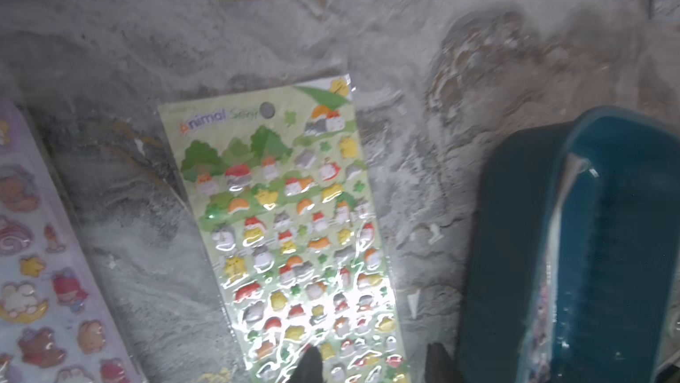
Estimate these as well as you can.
> What advance is still needed to bring the fingertips level with the dark teal storage box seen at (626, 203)?
[A] 15.1cm
[B] 31.3cm
[A]
> What advance is still needed to bring the fingertips level with the yellow-green sticker sheet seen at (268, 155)?
[A] 4.2cm
[B] 2.0cm
[C] 9.0cm
[D] 19.3cm
[C]
> Follow the gripper's pointing line: does it get within 4.3cm of the yellow-green sticker sheet?
[A] Yes
[B] No
[B]
> How much lateral travel brings the tool tip in line with the dark teal storage box?
[A] 20.8cm to the left
[B] 20.8cm to the right
[B]
